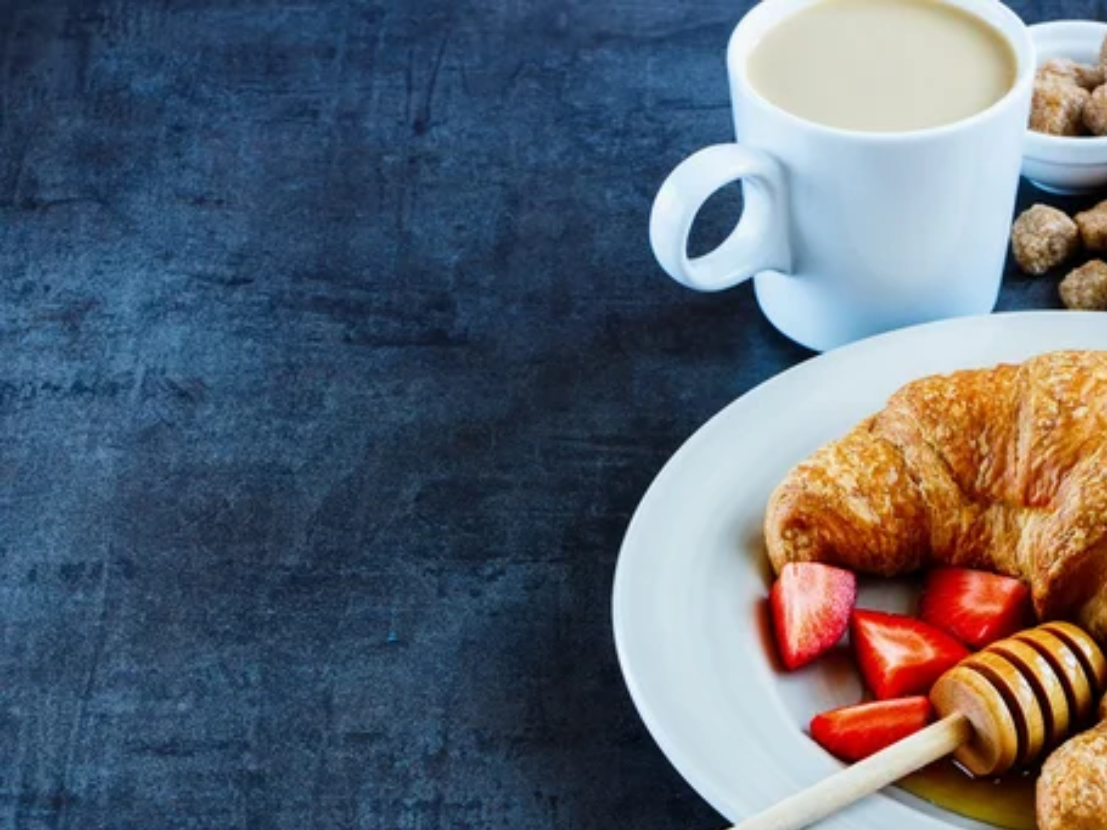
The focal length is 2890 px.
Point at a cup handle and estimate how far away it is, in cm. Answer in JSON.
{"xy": [748, 232], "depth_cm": 82.4}
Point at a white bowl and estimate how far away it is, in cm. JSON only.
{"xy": [1096, 149], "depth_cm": 89.3}
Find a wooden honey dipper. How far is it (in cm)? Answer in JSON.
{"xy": [969, 726], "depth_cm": 69.9}
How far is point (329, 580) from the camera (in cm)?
80.0
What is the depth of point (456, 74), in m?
0.998
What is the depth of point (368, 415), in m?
0.855
